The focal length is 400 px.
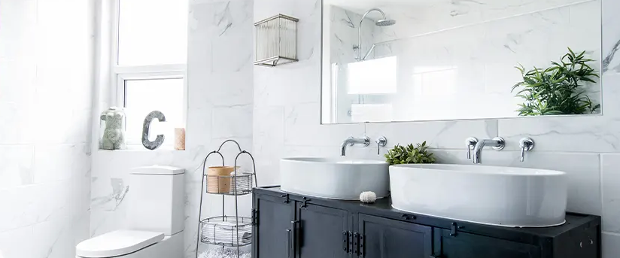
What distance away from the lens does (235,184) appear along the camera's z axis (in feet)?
8.25

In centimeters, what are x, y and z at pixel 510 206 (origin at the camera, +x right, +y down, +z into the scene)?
(60, 23, 119)

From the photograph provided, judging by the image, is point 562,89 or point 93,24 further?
point 93,24

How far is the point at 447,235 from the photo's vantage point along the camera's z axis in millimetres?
1299

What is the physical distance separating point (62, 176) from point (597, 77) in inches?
124

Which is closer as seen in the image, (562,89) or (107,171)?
(562,89)

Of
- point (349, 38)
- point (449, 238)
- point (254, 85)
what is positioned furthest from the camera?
point (254, 85)

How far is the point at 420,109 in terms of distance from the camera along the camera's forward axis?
191cm

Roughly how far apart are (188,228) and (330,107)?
1.45 m

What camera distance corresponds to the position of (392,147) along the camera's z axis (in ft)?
6.48

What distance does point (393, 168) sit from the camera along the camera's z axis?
1494 mm

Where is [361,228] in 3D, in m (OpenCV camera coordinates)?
(0.20, 0.39, 1.56)

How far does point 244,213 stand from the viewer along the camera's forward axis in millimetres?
2798

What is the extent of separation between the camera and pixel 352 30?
2.22 m

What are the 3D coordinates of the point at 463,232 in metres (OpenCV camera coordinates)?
(0.49, 0.33, 1.26)

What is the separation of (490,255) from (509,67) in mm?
821

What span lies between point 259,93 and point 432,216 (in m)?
1.63

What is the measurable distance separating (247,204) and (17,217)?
4.74ft

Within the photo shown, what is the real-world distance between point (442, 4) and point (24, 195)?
107 inches

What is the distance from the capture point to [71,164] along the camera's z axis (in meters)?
2.90

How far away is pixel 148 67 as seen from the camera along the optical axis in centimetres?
314

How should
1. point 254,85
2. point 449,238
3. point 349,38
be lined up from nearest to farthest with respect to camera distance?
point 449,238, point 349,38, point 254,85

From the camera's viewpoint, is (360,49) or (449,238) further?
(360,49)
